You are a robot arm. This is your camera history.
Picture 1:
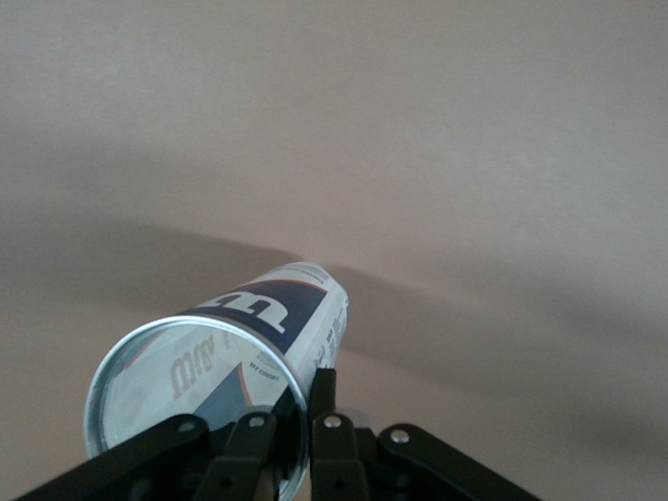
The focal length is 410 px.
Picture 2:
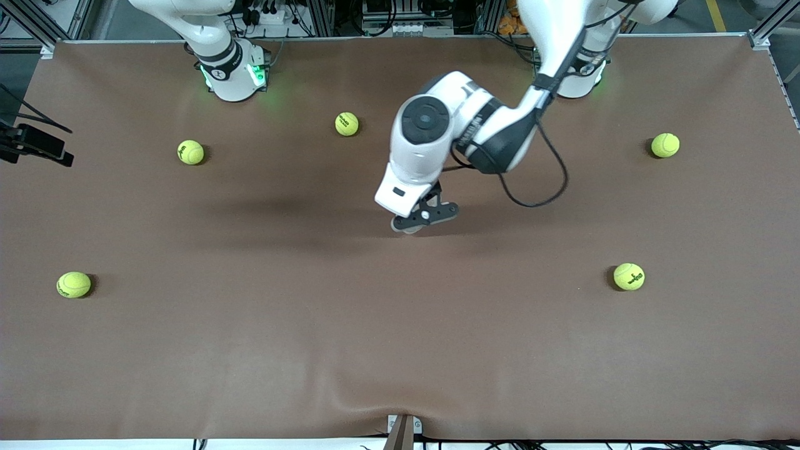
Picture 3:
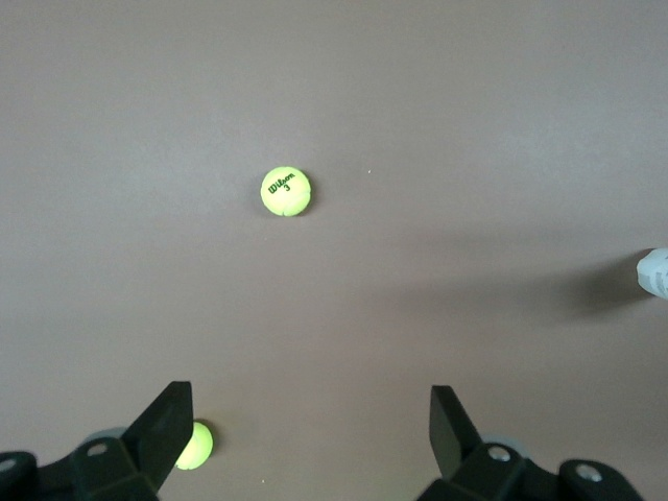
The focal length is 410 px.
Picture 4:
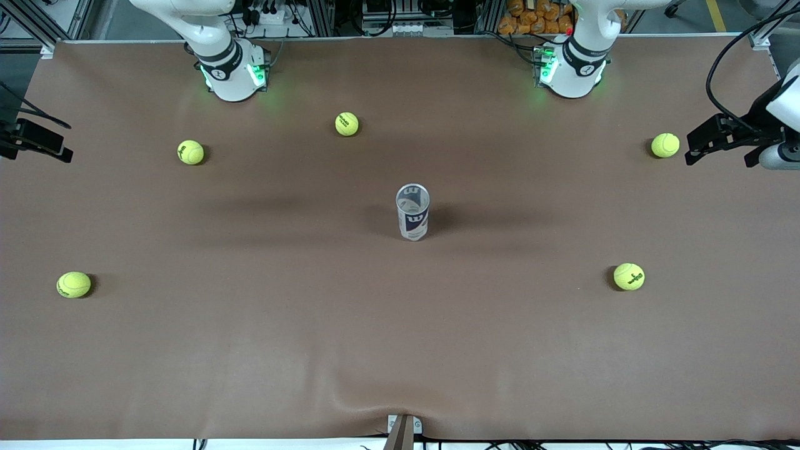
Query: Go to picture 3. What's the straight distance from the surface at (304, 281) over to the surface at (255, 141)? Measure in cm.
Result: 22
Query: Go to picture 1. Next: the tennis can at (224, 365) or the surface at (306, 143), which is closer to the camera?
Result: tennis can at (224, 365)
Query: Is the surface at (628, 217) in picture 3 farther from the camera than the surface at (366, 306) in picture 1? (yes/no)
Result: yes
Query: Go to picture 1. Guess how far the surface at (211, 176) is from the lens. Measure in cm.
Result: 34
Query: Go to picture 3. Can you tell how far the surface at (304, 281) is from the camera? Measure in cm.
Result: 62
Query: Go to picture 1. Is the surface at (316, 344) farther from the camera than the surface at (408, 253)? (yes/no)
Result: no
